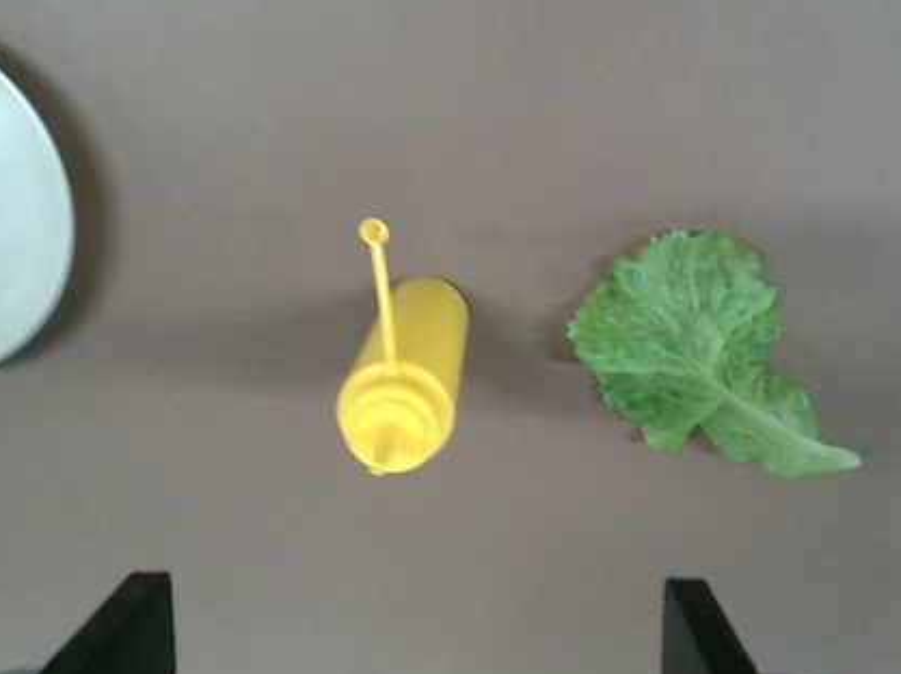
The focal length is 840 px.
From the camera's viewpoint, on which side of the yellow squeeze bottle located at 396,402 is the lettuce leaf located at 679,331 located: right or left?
Right.
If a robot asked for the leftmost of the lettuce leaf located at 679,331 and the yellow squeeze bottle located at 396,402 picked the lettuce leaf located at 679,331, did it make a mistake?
Yes.
